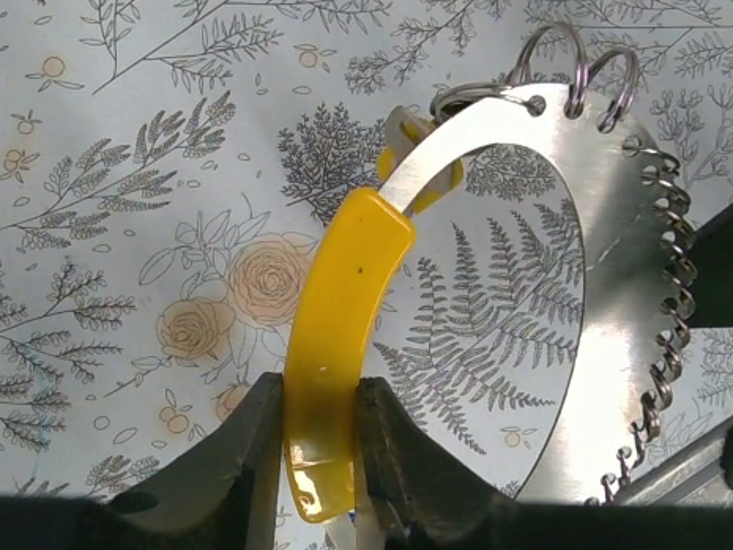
closest to lens, the curved silvery strip at column 620, row 297 or pixel column 702, row 180 ... curved silvery strip at column 620, row 297
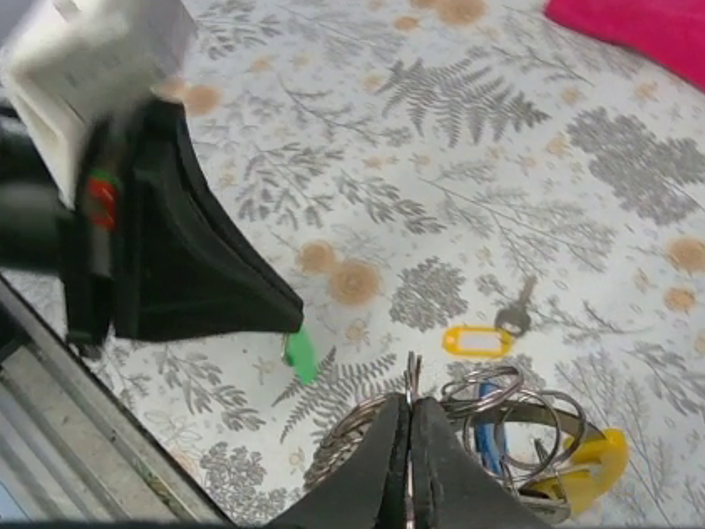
closest to lens, pixel column 697, row 14 or pixel column 143, row 449 ... pixel column 143, row 449
